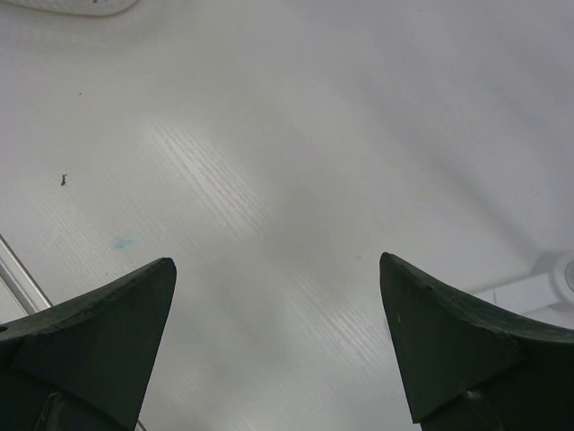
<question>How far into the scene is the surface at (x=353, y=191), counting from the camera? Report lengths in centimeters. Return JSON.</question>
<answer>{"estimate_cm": 35.7}</answer>
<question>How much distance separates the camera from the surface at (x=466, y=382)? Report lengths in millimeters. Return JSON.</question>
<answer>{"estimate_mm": 78}</answer>
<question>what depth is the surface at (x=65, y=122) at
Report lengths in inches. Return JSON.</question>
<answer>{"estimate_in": 13.7}</answer>
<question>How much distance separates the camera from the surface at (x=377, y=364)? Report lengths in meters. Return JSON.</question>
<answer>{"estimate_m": 0.321}</answer>
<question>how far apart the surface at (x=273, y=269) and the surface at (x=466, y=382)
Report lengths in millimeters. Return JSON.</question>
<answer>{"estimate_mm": 261}</answer>
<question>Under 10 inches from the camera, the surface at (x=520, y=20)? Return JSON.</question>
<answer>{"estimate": false}</answer>
